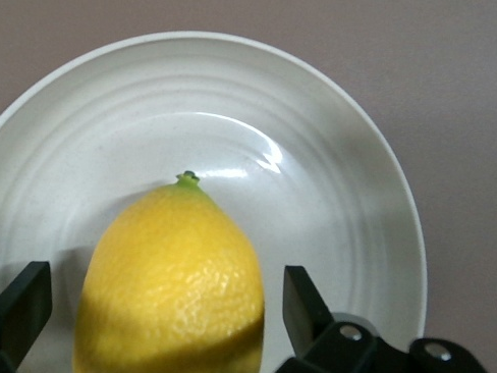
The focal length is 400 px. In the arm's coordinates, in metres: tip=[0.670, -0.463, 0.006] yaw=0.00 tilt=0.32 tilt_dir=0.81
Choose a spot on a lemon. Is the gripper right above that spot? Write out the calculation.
Lemon: pixel (172, 301)
Going straight down, the gripper lands at: (167, 284)
Error right in the image ≈ -0.007 m
Error up in the image ≈ 0.007 m, after correcting for the viewing angle (in raw pixels, the point is below the landing spot)
Image right, in the arm's axes = (cos(yaw), sin(yaw)) = (cos(0.00), sin(0.00)) = (1.000, 0.000)
Image up, in the arm's axes = (-sin(yaw), cos(yaw)) = (0.000, 1.000)
Move = error right × image right + error up × image up = -0.007 × (1.000, 0.000) + 0.007 × (0.000, 1.000) = (-0.007, 0.007) m
New position = tip + move = (0.670, -0.463) + (-0.007, 0.007) = (0.663, -0.456) m
Length of the move = √((-0.007)² + 0.007²) = 0.010 m
Lined up (within 0.02 m)? 0.010 < 0.02, so yes
